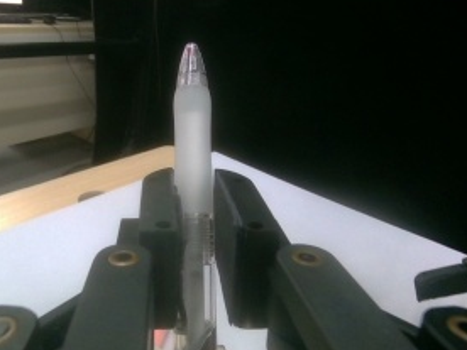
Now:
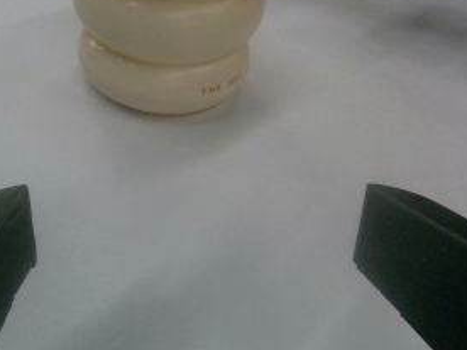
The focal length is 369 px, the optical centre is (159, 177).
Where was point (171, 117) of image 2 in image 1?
out of view
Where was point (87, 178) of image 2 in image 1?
out of view
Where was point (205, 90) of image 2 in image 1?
out of view
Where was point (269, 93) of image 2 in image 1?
out of view
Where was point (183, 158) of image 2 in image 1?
out of view
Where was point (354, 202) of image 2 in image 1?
out of view
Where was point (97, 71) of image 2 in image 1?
out of view
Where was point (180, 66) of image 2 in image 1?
out of view
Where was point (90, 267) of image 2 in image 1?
out of view
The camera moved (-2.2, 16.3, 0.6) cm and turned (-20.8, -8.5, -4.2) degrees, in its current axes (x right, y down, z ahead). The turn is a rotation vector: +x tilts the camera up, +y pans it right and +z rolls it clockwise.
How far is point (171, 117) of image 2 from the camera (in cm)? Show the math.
Same point in image 1: out of view, so can't triangulate
Estimated depth ~ 21.1 cm
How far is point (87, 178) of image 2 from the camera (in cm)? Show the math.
Same point in image 1: out of view, so can't triangulate
Estimated depth ~ 17.7 cm
